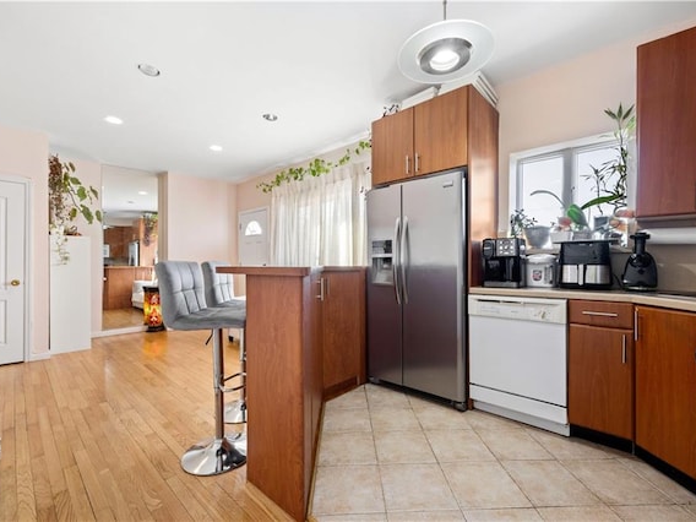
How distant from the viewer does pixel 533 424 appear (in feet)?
7.05

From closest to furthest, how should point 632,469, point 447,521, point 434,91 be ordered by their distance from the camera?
1. point 447,521
2. point 632,469
3. point 434,91

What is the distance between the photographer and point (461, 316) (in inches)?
94.3

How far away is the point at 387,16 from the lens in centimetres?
206

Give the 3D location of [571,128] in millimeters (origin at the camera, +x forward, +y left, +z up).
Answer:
(2512, -1704, 1013)

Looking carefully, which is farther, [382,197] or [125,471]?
[382,197]

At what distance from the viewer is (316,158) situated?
4485 mm

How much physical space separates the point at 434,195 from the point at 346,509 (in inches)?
78.5

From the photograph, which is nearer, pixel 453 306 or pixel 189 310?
pixel 189 310

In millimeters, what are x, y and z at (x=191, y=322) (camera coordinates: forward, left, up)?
(1651, 762, -302)

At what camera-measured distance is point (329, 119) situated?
3562mm

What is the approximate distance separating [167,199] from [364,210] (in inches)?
141

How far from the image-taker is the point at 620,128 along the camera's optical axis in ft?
7.36

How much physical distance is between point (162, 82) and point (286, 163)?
7.71ft

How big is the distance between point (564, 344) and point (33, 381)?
4.42 m

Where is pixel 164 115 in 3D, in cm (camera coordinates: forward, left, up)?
(345, 187, 148)

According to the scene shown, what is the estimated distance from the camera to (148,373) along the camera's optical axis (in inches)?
133

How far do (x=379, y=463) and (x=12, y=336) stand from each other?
14.1 feet

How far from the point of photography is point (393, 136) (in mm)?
2846

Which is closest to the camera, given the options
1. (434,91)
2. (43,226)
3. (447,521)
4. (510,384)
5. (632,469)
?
(447,521)

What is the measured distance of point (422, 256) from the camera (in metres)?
2.57

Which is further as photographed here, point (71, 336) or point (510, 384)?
point (71, 336)

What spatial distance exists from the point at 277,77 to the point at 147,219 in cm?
847
